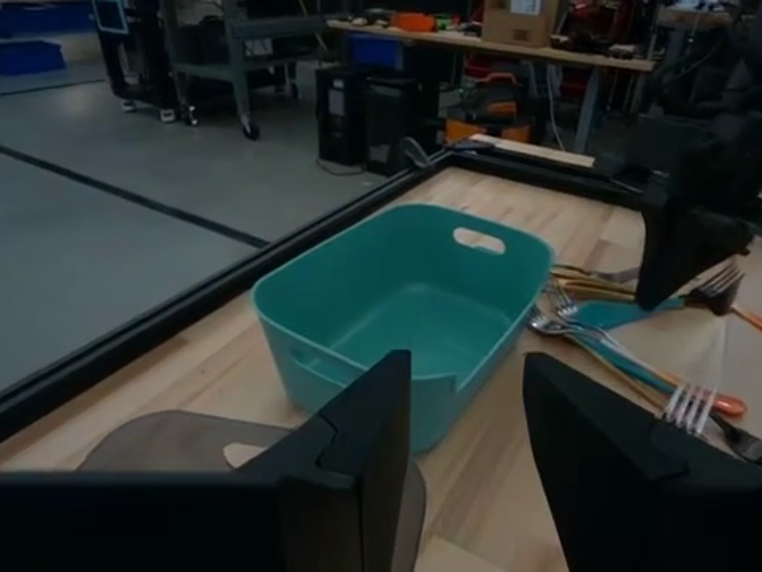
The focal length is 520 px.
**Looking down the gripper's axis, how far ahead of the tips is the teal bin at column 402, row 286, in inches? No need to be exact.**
13 in

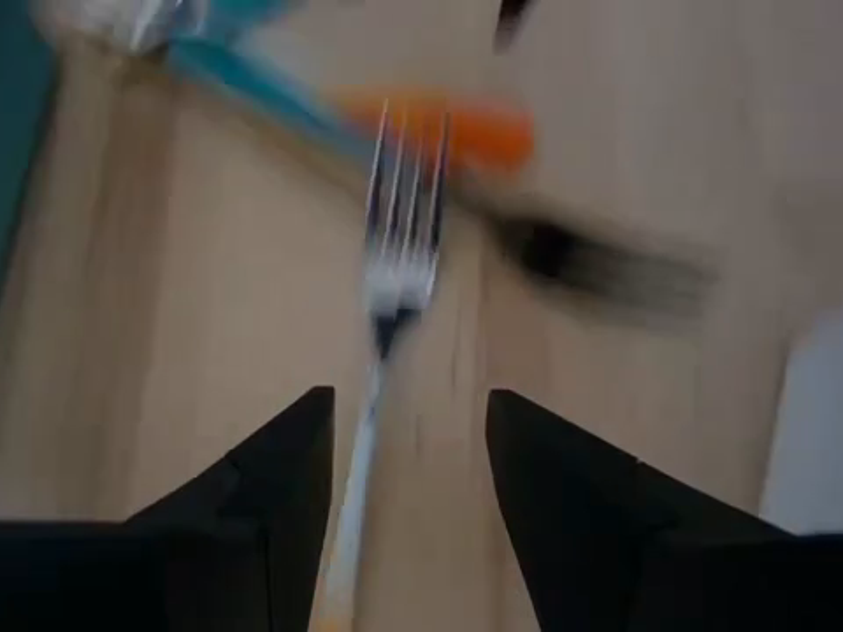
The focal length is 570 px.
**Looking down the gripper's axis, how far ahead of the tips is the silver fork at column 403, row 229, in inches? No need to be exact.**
4 in

